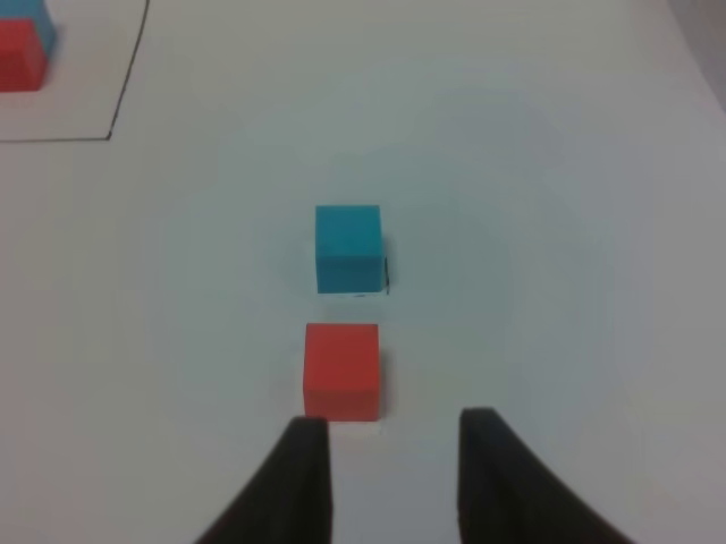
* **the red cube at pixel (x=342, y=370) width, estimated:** 41 mm
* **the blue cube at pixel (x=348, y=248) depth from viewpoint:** 414 mm
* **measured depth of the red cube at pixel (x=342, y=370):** 364 mm
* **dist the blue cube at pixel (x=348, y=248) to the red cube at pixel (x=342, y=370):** 83 mm
